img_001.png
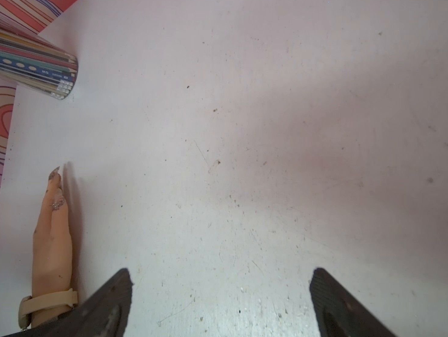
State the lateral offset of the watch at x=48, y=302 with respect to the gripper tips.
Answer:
219 mm left.
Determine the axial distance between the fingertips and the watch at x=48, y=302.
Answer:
88 mm.
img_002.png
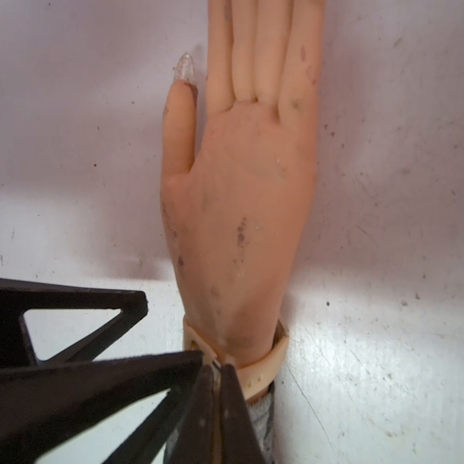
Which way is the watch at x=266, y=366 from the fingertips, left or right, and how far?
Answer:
18 mm right.
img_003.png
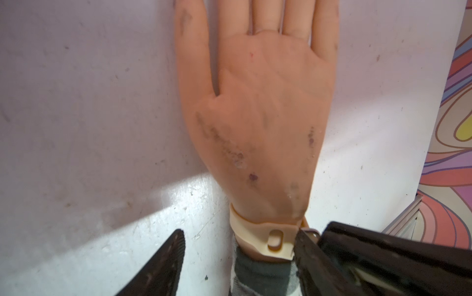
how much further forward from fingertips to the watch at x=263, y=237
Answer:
9 mm.
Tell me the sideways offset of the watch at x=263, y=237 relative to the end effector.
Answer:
18 mm right.
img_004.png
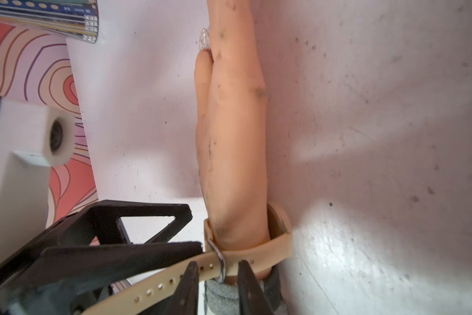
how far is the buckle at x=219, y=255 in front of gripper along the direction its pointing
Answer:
11 mm.
